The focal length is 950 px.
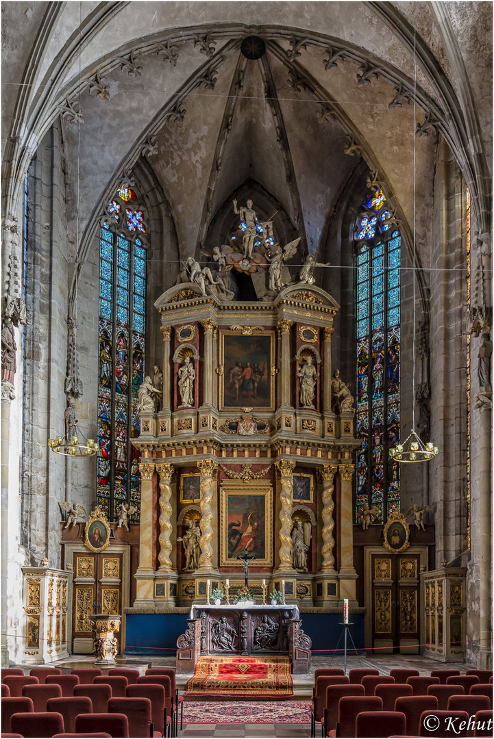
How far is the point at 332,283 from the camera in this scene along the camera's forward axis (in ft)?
96.1

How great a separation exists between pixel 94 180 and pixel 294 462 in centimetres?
982

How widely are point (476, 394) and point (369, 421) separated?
7.80 meters

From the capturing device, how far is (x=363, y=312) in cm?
2878

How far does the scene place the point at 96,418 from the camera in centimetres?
2677

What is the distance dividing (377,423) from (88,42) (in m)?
13.2

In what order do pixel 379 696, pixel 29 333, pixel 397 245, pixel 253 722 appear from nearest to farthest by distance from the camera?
1. pixel 379 696
2. pixel 253 722
3. pixel 29 333
4. pixel 397 245

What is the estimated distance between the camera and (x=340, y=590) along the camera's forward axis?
23781 mm

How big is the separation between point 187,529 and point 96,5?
12.9 meters

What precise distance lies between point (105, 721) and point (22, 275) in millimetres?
15914

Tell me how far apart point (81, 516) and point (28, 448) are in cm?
252

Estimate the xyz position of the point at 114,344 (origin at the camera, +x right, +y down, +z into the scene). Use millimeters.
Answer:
(-3927, -739, 28031)

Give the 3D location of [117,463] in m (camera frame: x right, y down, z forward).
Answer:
(-3.76, 2.73, 27.52)

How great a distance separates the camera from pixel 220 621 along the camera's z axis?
20000 mm

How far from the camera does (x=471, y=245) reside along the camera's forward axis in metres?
21.6

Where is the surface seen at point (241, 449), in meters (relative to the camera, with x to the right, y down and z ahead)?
(-0.14, 2.10, 24.72)

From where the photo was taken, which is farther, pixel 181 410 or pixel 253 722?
pixel 181 410

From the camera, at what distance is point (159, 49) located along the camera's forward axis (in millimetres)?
23766

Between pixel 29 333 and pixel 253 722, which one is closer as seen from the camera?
pixel 253 722

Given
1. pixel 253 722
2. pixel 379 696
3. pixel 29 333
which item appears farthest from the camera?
pixel 29 333

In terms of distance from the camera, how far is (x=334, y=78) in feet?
82.9

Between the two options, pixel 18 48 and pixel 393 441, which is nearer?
pixel 18 48

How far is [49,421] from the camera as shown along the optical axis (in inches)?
935
